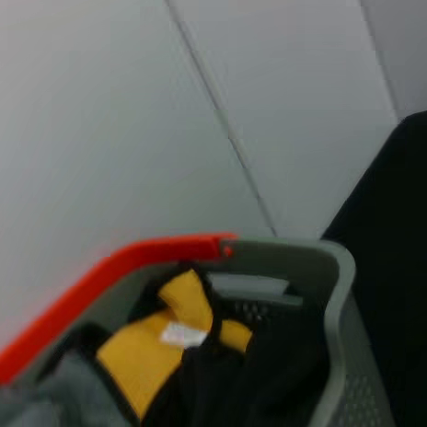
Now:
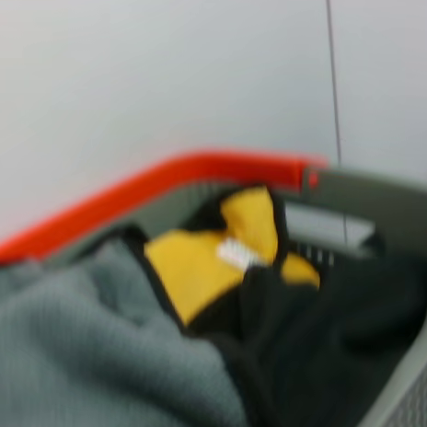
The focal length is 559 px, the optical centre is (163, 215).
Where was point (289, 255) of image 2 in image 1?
[223, 322]
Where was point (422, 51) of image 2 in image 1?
[312, 88]
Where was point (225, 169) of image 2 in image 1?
[157, 252]
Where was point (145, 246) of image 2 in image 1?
[97, 350]
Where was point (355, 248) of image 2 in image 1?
[278, 299]
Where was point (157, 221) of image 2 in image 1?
[112, 310]
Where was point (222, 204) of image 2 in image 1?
[158, 289]
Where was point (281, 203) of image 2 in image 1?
[207, 278]
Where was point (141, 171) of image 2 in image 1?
[85, 273]
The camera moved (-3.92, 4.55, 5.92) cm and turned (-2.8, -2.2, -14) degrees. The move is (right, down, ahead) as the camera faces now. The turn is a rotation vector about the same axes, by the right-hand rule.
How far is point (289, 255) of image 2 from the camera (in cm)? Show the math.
Same point in image 1: (223, 322)
Lens distortion: small
With the camera's turn undone = (223, 322) rotated by (2.8, 2.2, 14) degrees = (220, 308)
Parallax in x = 220 - 289 = -69 px
Pixels from centre = 220 - 163 = 57 px
Depth = (focal length * move right - pixels from centre * move ahead) / parallax = (559 * (-3.92) - 57 * 5.92) / (-69) = (-2191.28 - 337.44) / (-69) = -2528.72 / (-69) = 36.6 cm
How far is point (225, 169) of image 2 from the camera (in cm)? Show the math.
Same point in image 1: (157, 252)
Lens distortion: small
With the camera's turn undone = (157, 252) rotated by (2.8, 2.2, 14) degrees = (173, 225)
Parallax in y = 225 - 169 = 56 px
Pixels from centre = 225 - 215 = 10 px
Depth = (focal length * move down - pixels from centre * move ahead) / parallax = (559 * 4.55 - 10 * 5.92) / 56 = (2543.45 - 59.2) / 56 = 2484.25 / 56 = 44.4 cm
